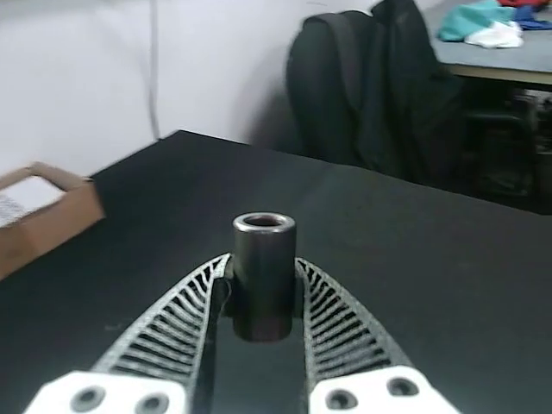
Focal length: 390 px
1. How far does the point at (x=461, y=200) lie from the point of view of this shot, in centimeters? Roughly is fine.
55 centimeters
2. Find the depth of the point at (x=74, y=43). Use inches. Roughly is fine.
24 inches
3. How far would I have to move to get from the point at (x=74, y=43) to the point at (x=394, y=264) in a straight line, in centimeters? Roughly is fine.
58 centimeters
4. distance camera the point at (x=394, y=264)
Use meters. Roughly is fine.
0.45 meters
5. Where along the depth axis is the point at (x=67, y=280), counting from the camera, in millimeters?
463 millimeters
